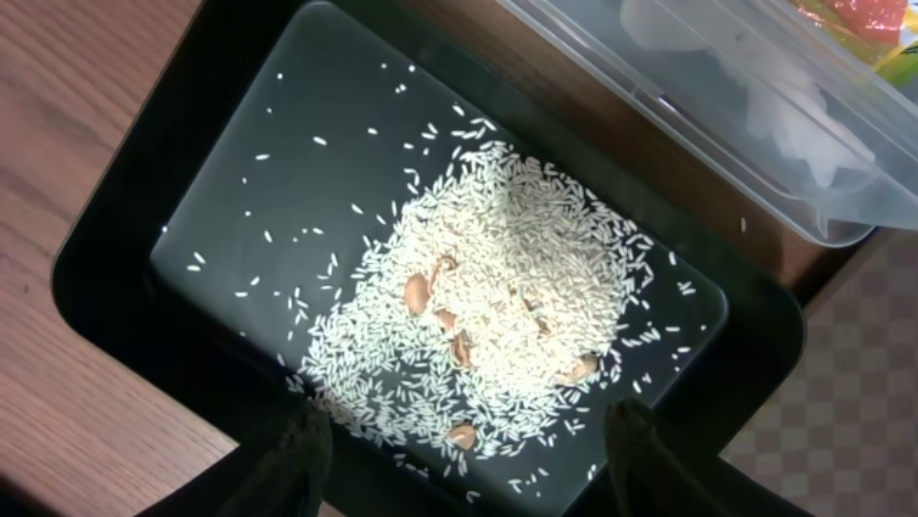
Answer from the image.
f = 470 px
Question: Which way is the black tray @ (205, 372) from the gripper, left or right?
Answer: left

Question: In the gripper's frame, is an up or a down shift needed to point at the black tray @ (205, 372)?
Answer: down

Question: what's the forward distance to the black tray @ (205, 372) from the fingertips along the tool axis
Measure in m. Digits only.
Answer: 0.099

